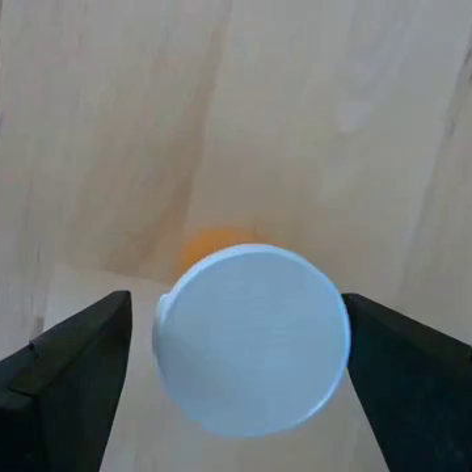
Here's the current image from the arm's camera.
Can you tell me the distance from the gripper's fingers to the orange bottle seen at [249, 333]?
9 millimeters.
